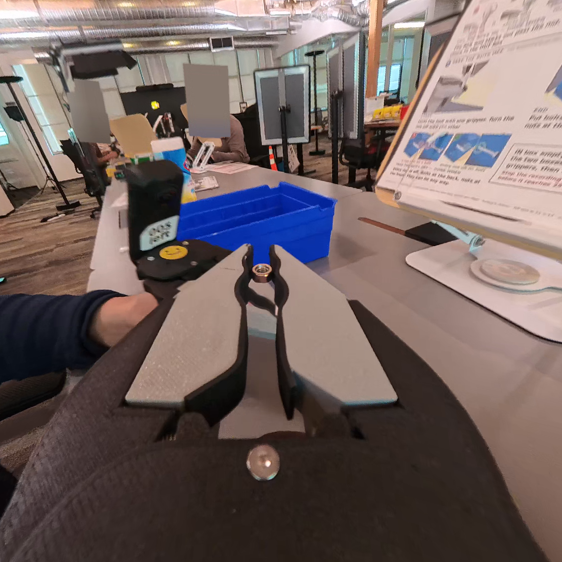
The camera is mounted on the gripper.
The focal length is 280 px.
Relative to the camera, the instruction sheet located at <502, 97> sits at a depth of 12.1 inches.
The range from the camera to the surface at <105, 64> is 47.4 inches.
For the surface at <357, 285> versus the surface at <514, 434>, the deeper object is the surface at <357, 285>.
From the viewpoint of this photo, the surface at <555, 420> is 9.4 inches away.
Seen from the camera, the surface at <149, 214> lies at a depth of 8.9 inches.
